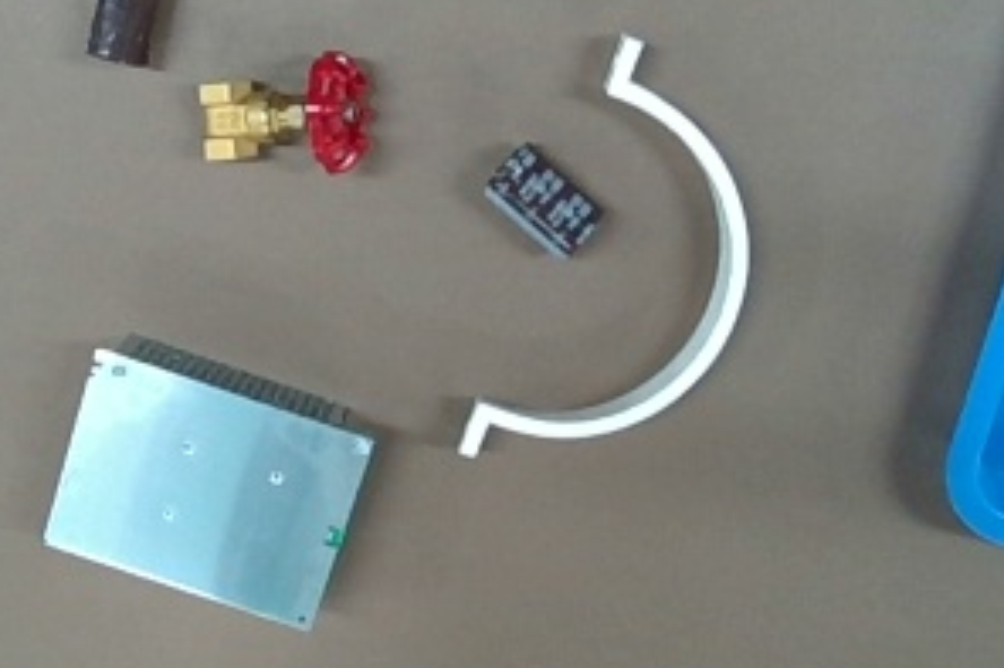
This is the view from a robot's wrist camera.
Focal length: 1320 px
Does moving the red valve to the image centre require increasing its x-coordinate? Yes
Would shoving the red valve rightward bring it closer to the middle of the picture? Yes
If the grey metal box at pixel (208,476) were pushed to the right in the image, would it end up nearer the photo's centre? Yes
